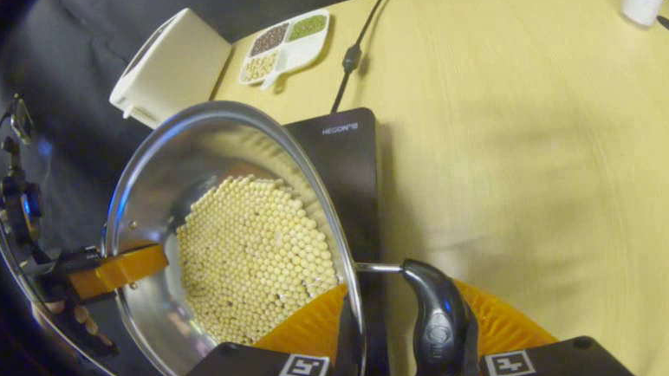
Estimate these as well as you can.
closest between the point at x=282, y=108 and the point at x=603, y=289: The point at x=603, y=289
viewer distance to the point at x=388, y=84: 27cm
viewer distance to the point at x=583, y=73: 17cm
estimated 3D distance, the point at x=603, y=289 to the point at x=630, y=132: 17cm
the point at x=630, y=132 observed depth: 14cm
